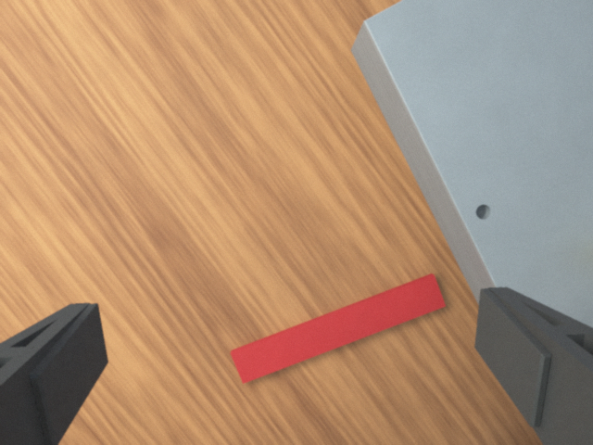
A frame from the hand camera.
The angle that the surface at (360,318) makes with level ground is 0°.
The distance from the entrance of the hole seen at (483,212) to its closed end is 0.4 centimetres.
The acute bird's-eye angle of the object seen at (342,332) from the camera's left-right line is 21°.
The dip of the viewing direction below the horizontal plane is 85°.
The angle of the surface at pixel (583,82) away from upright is 90°.
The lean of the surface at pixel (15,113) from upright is 90°.
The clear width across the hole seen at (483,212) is 0.6 centimetres.
